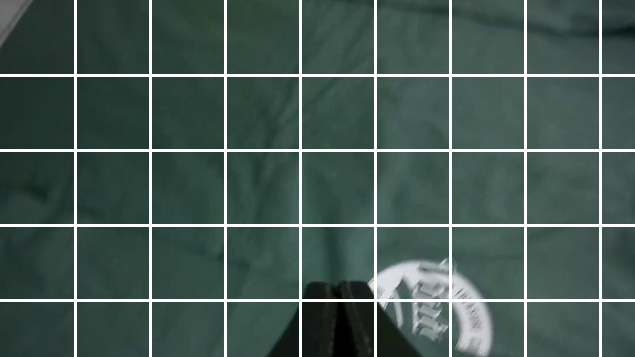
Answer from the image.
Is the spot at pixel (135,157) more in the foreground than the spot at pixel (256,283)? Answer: no
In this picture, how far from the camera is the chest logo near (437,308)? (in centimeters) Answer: 33.1cm from the camera.
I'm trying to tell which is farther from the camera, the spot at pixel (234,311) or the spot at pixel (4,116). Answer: The spot at pixel (4,116) is the more distant one.
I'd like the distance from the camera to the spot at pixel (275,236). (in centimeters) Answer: Close to 37.3cm.
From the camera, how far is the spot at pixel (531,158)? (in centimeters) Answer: About 36.4cm from the camera.
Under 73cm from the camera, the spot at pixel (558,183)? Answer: yes
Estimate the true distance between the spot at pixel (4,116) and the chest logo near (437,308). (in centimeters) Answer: I'd say 41.3cm.
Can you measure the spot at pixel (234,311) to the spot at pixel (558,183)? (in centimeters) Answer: I'd say 23.4cm.
